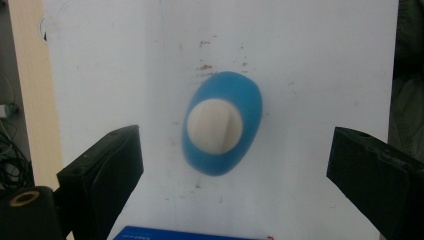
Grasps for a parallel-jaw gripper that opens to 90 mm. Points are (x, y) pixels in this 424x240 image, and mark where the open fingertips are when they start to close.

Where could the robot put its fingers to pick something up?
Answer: [[179, 130], [263, 133]]

